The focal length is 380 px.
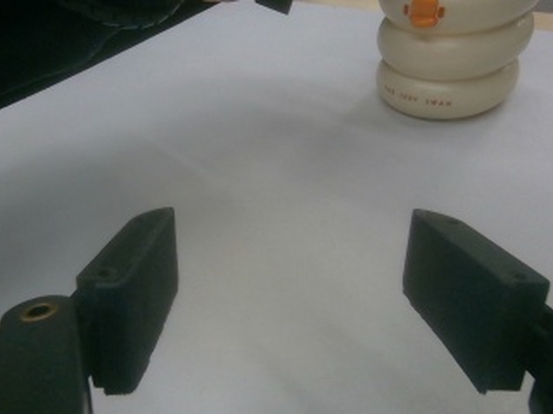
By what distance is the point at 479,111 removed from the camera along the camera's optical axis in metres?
0.278

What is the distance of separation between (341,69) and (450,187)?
0.186 metres

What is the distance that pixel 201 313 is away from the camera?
0.664ft

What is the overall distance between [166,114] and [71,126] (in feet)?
0.349

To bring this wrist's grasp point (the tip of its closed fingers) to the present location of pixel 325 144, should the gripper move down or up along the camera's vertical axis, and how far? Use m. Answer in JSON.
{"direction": "up", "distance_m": 0.057}

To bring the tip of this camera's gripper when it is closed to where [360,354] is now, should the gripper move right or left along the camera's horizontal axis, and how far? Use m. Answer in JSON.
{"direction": "right", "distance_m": 0.036}

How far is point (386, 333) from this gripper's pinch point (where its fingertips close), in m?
0.099

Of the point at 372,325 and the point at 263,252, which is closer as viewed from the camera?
the point at 372,325

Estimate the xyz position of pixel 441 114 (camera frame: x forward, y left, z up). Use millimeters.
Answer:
(280, -120, 68)

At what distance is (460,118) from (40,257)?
317 millimetres

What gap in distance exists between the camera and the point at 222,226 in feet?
0.809

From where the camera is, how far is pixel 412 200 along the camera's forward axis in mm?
238

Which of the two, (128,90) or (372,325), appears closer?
(372,325)

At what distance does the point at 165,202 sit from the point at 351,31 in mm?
306

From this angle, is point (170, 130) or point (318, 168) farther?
point (170, 130)

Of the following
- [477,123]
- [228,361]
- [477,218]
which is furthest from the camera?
[477,123]

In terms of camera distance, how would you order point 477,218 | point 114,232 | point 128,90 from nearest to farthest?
1. point 477,218
2. point 114,232
3. point 128,90

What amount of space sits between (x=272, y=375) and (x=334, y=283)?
58 millimetres

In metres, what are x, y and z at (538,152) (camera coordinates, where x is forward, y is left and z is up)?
(0.252, -0.170, 0.035)

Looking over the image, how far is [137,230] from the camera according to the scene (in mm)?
86

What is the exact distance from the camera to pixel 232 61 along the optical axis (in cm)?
43.1

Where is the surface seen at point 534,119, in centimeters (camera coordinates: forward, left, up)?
(27.6, -18.4, 6.2)

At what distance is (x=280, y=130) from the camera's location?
1.036 feet

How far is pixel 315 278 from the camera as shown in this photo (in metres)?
0.208

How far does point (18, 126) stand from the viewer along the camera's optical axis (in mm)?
397

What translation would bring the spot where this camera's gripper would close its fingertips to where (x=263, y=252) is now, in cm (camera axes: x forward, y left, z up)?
(11.3, 1.1, -1.9)

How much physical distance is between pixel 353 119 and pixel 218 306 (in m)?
0.190
